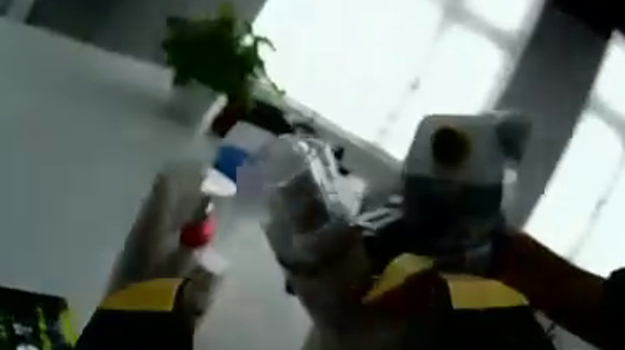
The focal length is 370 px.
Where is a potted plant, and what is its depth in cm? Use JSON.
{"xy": [212, 53], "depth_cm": 103.4}
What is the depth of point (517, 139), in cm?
22.9
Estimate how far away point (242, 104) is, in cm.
112.5
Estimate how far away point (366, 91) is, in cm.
231.6
